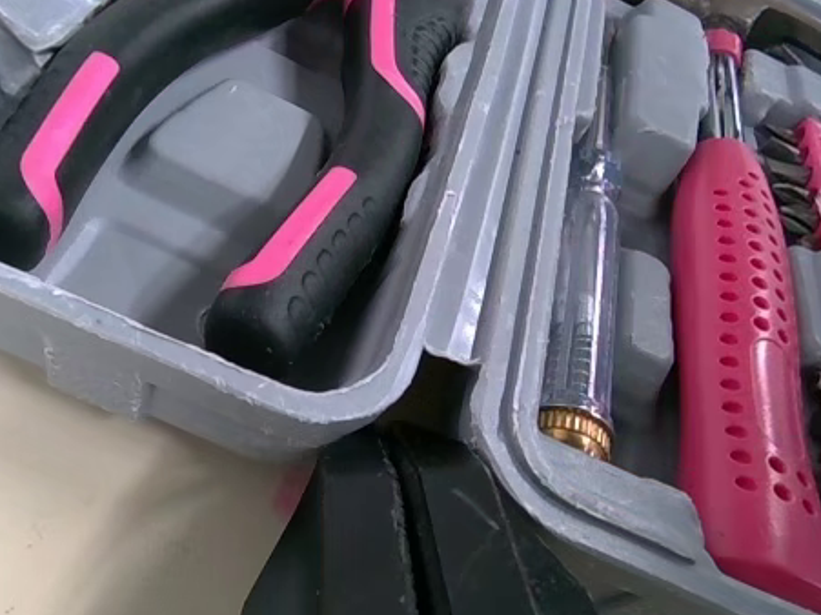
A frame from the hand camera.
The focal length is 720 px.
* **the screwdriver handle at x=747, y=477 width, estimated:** 0.017 m
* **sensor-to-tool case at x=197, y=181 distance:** 0.101 m
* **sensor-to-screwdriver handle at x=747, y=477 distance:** 0.091 m
